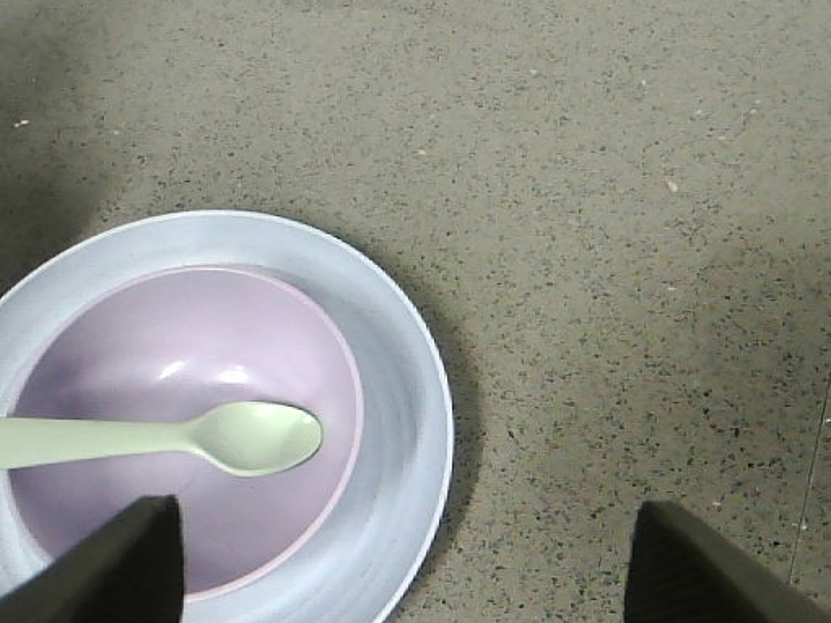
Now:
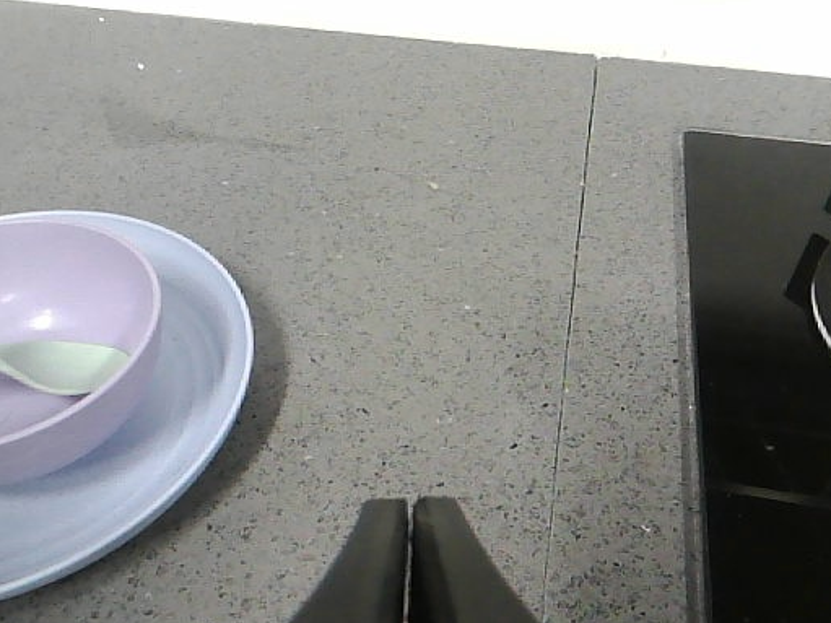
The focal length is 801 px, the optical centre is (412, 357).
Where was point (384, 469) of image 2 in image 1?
[582, 607]
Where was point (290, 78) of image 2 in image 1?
out of view
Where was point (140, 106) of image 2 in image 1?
[327, 18]
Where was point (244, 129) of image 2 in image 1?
[447, 69]
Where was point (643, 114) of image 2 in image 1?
out of view
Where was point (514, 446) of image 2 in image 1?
hidden
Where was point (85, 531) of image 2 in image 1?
out of view
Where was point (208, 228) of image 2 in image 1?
[402, 226]
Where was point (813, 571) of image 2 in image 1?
out of view
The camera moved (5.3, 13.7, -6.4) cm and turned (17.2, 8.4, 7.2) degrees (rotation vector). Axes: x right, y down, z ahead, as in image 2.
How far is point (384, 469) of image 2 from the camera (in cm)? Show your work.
Match in image 1: (582, 607)
Lens distortion: small
Corrected for the turn = (582, 607) rotated by (-17.2, -8.4, -7.2) degrees = (528, 876)
Parallax in y = 876 − 469 = 407 px
Pixels from centre = 876 − 357 = 519 px
Depth = (focal length × move down − pixels from centre × move ahead) / parallax = (801 × 13.7 − 519 × (-6.4)) / 407 = (10973.7 − (-3321.6)) / 407 = 14295.3 / 407 = 35.1 cm
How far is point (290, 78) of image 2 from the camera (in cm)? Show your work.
Match in image 1: out of view, so can't triangulate
Depth ≈ 60.4 cm
